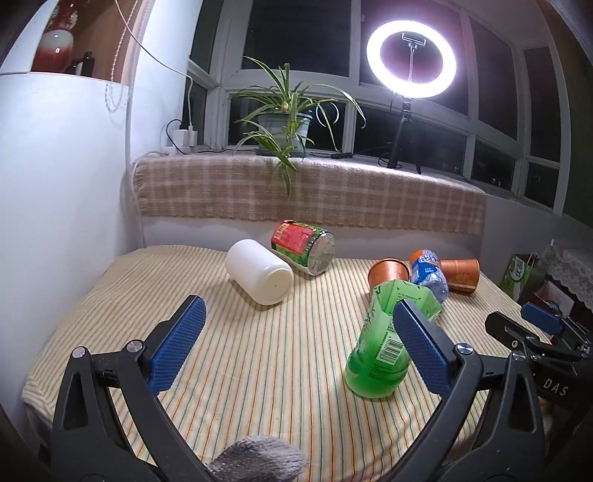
Prompt: distance from camera to the striped cloth at 259,363 in centimeters?
Response: 22.5

Prompt: Now find how far the spot at pixel 280,412 is from the striped cloth at 259,363. Use centimeters.
Response: 6.6

Prompt: Next: the spot at pixel 416,376 or the spot at pixel 436,109, which is closer to the camera?
Response: spot at pixel 416,376

Prompt: Looking at this photo, is the spot at pixel 160,75 or the spot at pixel 280,412 farther from where the picture was taken?
Response: spot at pixel 160,75

Prompt: Length of the straight line joining the spot at pixel 160,75 and the spot at pixel 121,230 in centimeters?
Response: 44.8

Prompt: Does the spot at pixel 121,230 appear closer to the camera than the spot at pixel 131,293 in this picture?
Response: no

Prompt: Could you tell me how far apart the spot at pixel 416,376 and the spot at pixel 310,231 really are in centimeters?
Response: 28.0

Prompt: What distance separates the spot at pixel 310,231 from the camera in centimeters?
Response: 39.0

